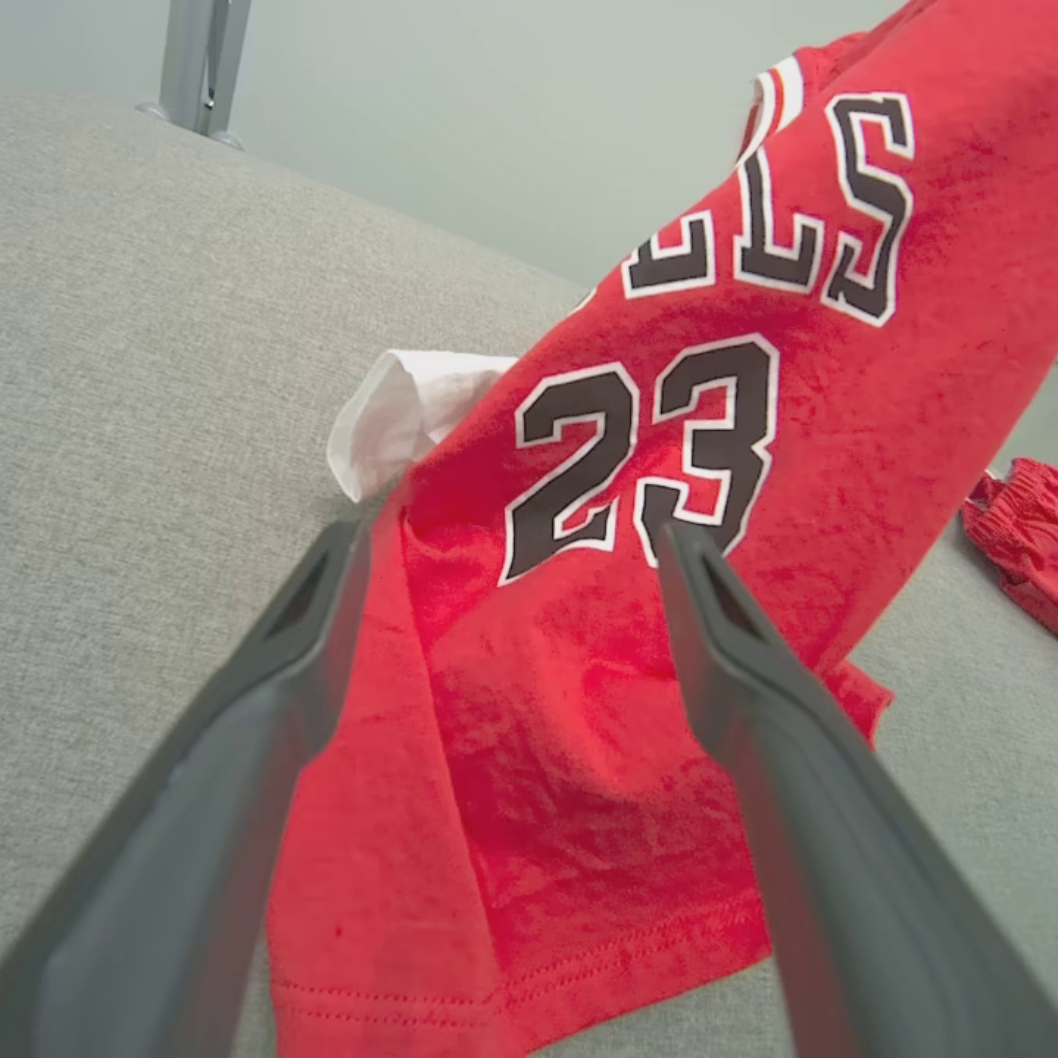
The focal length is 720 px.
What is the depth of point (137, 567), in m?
0.22
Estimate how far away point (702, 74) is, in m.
0.67
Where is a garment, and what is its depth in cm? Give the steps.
Position in the image: (774, 393)
Edges: (505, 374), (893, 594)
Size in pixels = sqrt((893 - 505)^2 + (594 - 374)^2) = 446 px
Actual size: about 12.5 cm
Depth = focal length * actual size / size in pixels = 720 * 12.5 / 446 = 20.2 cm
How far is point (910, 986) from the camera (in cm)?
5.2
